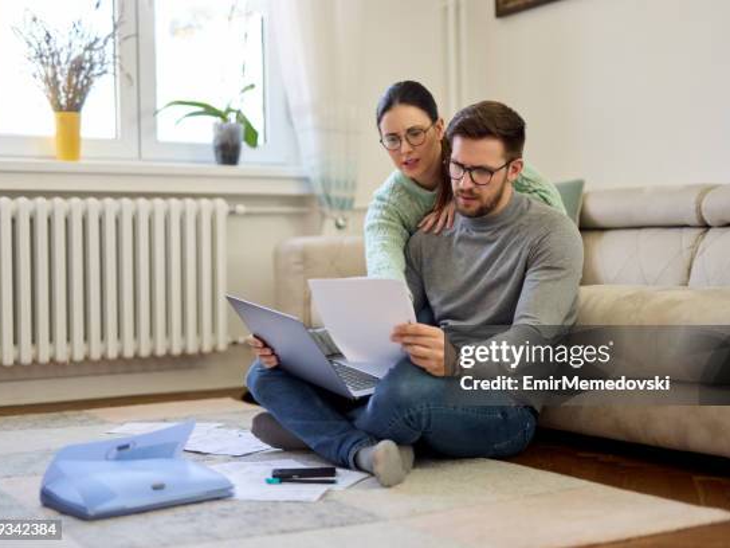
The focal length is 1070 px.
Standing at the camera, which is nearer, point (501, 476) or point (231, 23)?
point (501, 476)

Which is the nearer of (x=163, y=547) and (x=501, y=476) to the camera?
(x=163, y=547)

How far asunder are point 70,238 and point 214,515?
1.84 m

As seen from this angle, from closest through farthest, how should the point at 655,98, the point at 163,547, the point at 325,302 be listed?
the point at 163,547 → the point at 325,302 → the point at 655,98

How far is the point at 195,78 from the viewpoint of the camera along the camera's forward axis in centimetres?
388

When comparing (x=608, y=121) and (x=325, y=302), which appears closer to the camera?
(x=325, y=302)

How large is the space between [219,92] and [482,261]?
1977mm

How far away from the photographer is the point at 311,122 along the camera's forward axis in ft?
12.5

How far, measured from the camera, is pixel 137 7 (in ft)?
12.3

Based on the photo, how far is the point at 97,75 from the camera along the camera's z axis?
3590mm

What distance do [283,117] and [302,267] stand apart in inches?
35.8

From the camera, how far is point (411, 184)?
7.98ft

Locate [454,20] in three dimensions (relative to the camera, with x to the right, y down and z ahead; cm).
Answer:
(36, -101, 426)

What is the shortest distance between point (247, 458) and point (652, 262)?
4.35ft

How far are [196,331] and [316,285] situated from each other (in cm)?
176

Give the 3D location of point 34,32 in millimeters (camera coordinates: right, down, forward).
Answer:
(-1100, -801, 3562)

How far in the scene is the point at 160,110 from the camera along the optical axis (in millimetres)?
3775

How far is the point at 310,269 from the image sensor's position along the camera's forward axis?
3.33m

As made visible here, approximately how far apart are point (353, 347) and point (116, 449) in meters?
0.48

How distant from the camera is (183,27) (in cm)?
385

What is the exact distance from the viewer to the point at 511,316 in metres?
2.17

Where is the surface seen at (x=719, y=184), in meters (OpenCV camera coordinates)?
(1.01, -0.25, 3.04)

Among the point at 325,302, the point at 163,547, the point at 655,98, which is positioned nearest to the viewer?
the point at 163,547
